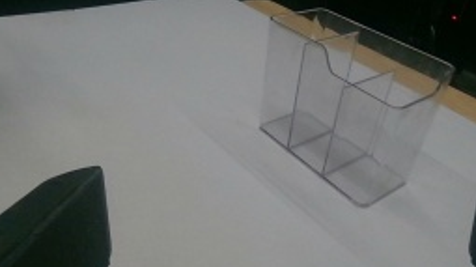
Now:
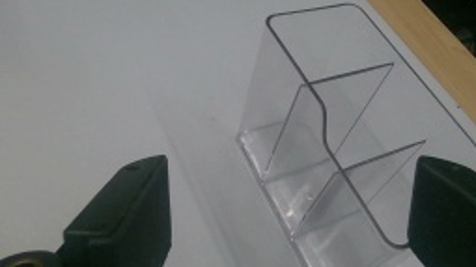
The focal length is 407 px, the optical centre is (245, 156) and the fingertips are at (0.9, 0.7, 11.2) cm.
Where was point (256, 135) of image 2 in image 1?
[274, 124]
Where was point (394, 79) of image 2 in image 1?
[363, 38]
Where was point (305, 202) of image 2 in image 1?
[323, 154]
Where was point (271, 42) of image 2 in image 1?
[277, 30]
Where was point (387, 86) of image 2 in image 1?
[360, 42]
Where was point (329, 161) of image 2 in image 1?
[338, 82]
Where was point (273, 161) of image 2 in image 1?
[292, 137]
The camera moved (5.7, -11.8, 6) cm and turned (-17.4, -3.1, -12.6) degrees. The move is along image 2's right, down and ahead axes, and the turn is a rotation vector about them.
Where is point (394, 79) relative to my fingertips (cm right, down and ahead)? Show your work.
Match in image 1: (363, 38)
Lens distortion: small
Corrected for the turn = (363, 38) rotated by (17.4, 3.1, 12.6) degrees = (448, -79)
Shift in y = -79 - 79 = -158 px
Pixels from centre = -79 - 156 = -235 px
Depth = (focal length * move down - pixels from centre * move ahead) / shift = (407 * (-11.8) - (-235) * 6) / (-158) = (-4802.6 - (-1410)) / (-158) = -3392.6 / (-158) = 21.5 cm
Right of the camera = (x - centre x) * depth / focal length = (394 - 245) * 21.5 / 407 = 7.9 cm
Down from the camera = (y - centre y) * depth / focal length = (79 - 156) * 21.5 / 407 = -4.1 cm
From the fingertips = (right, down, depth) - fingertips = (7.9, -4.1, 21.5) - (0.9, 0.7, 11.2) = (7.0, -4.8, 10.3) cm
Would closing now pinch that exact spot? no
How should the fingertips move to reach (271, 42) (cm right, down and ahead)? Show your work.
Match in image 1: (277, 30)
Lens distortion: small
Corrected for the turn = (277, 30) rotated by (17.4, 3.1, 12.6) degrees = (352, -110)
Shift in y = -110 - 42 = -152 px
Pixels from centre = -110 - 156 = -266 px
Depth = (focal length * move down - pixels from centre * move ahead) / shift = (407 * (-11.8) - (-266) * 6) / (-152) = (-4802.6 - (-1596)) / (-152) = -3206.6 / (-152) = 21.1 cm
Right of the camera = (x - centre x) * depth / focal length = (271 - 245) * 21.1 / 407 = 1.3 cm
Down from the camera = (y - centre y) * depth / focal length = (42 - 156) * 21.1 / 407 = -5.9 cm
From the fingertips = (right, down, depth) - fingertips = (1.3, -5.9, 21.1) - (0.9, 0.7, 11.2) = (0.4, -6.6, 9.9) cm
Would closing now pinch that exact spot? no
